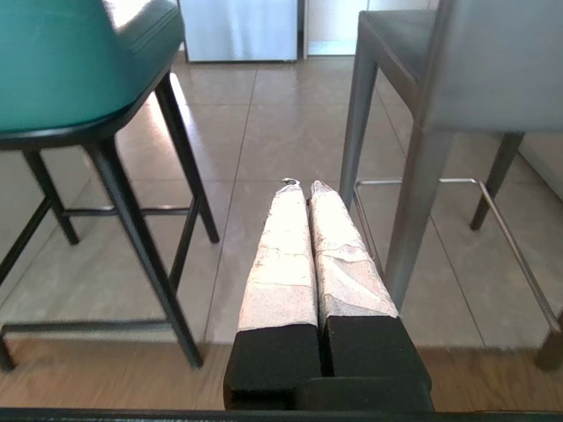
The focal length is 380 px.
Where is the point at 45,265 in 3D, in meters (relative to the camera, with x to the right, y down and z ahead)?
(-0.633, 0.145, 0.999)

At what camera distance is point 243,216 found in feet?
3.807

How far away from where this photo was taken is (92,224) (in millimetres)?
1130

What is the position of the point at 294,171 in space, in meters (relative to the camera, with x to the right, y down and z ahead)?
(0.046, -0.138, 1.343)

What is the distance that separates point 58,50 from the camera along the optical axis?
376 millimetres

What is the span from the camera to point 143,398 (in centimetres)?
74.0

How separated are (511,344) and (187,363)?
696mm

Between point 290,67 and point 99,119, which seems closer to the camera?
point 99,119

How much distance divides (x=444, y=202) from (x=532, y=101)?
810 mm

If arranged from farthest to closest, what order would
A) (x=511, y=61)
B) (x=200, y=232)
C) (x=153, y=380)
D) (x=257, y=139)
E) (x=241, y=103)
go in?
(x=241, y=103), (x=257, y=139), (x=200, y=232), (x=153, y=380), (x=511, y=61)

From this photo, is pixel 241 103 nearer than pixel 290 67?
Yes

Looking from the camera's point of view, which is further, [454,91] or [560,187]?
[560,187]

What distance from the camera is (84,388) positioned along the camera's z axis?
75.3 centimetres

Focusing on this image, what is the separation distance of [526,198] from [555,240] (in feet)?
0.598

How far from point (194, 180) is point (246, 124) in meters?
0.779

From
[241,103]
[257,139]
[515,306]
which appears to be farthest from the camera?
[241,103]

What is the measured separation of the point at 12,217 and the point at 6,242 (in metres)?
0.067

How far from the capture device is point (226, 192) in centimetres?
125.1

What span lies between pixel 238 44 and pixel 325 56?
501mm

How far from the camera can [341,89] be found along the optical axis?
73.25 inches

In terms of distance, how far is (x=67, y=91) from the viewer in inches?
16.02

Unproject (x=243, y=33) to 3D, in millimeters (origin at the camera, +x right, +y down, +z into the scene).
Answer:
(-204, -955, 2056)

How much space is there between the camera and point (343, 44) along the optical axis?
7.110 feet
